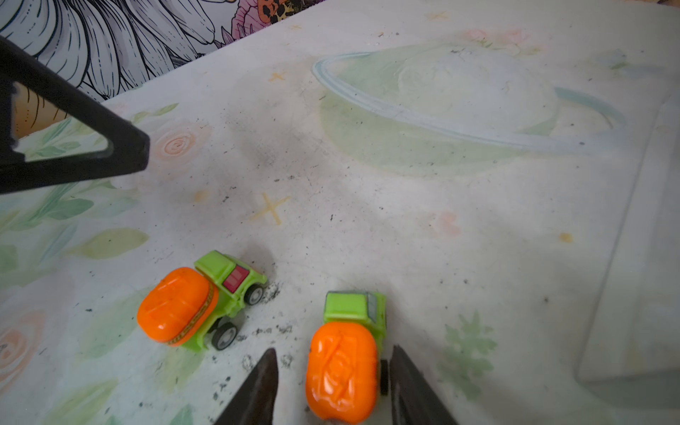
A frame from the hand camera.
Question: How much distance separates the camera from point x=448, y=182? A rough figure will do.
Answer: About 16 cm

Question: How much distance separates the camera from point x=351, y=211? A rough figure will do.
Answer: About 16 cm

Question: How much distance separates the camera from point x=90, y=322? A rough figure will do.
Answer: About 15 cm

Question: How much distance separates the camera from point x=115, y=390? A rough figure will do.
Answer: About 12 cm

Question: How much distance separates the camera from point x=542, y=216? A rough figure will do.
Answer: About 14 cm

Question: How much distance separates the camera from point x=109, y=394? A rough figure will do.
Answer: About 12 cm

